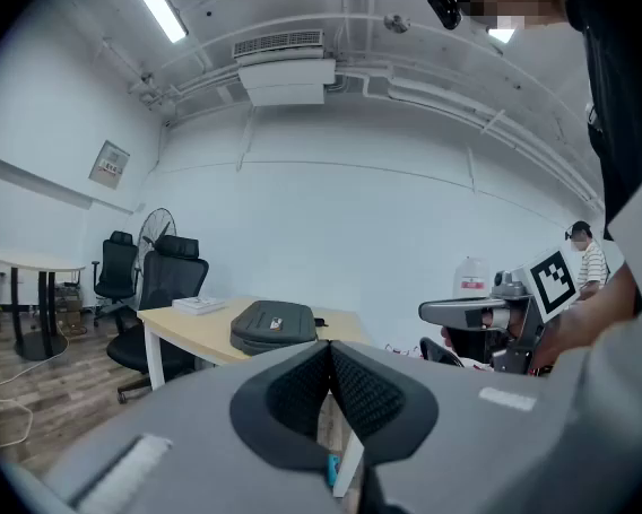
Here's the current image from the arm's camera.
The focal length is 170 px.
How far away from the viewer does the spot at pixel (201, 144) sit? about 176.1 centimeters
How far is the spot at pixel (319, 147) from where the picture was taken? about 156.0 centimeters
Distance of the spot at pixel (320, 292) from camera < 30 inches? no
